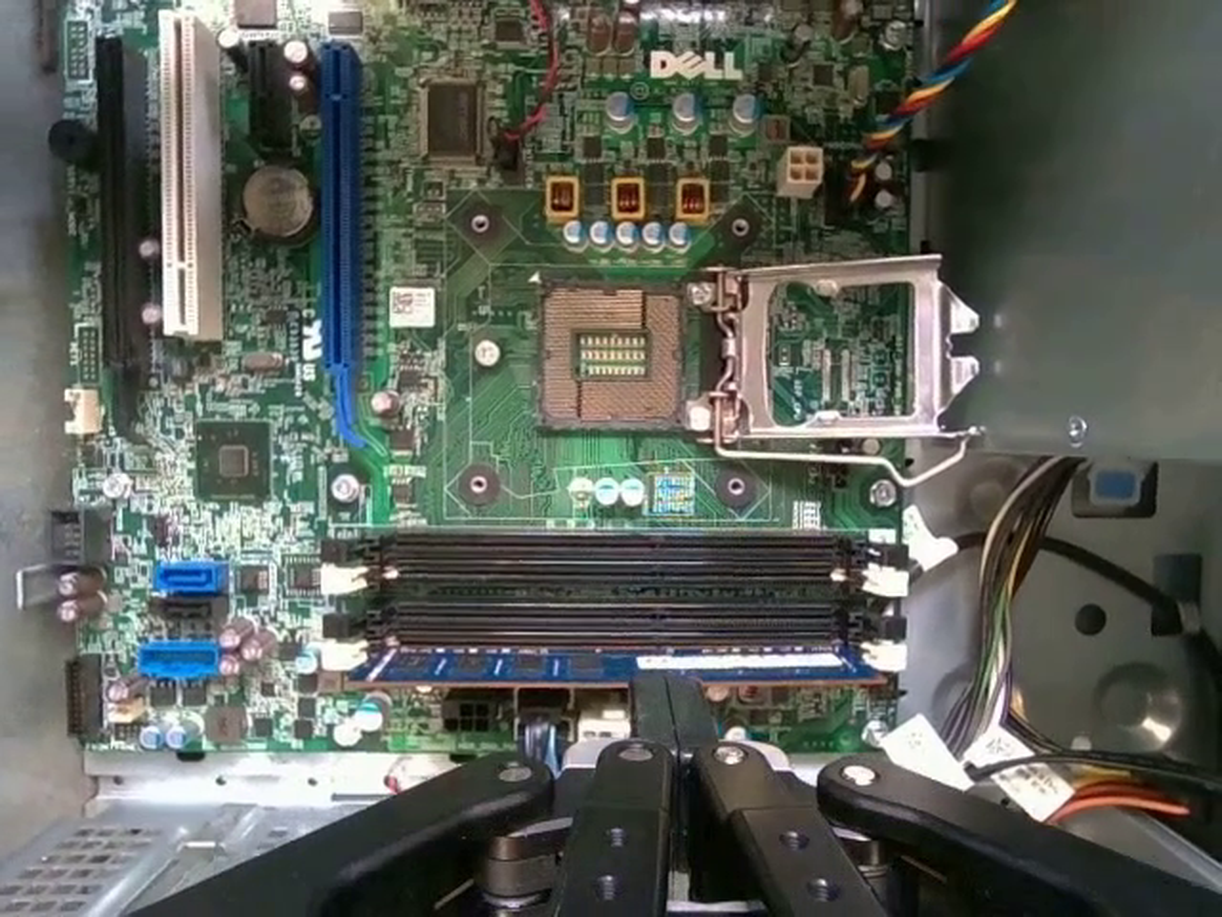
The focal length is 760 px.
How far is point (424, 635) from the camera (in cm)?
21.8
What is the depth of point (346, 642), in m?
0.207
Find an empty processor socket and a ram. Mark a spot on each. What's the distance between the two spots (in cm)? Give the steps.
Empty processor socket: pixel (613, 358), depth ~ 21.9 cm
Ram: pixel (613, 663), depth ~ 20.2 cm
Difference across the image ~ 8.4 cm
Depth difference = 21.9 - 20.2 = 1.7 cm
Straight-line distance = sqrt(difference across the image**2 + depth difference**2) = sqrt(8.4**2 + 1.7**2) = 8.6 cm
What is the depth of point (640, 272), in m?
0.218
